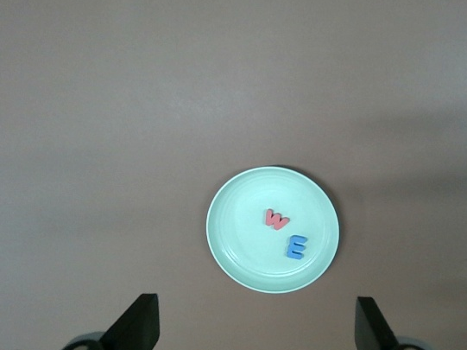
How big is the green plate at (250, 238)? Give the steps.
Physical span: about 20.0 cm
Edge pixels: (206, 229), (338, 229)
Span in the image = 338 - 206 = 132 px
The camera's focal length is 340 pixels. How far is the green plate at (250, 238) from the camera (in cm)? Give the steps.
Depth = focal length * physical span / span in the image = 340 * 20.0 / 132 = 51.5 cm
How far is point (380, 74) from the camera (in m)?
0.461
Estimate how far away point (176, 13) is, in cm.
47.3
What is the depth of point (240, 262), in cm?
53.6
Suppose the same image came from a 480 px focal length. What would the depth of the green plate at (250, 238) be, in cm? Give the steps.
Depth = focal length * physical span / span in the image = 480 * 20.0 / 132 = 72.7 cm
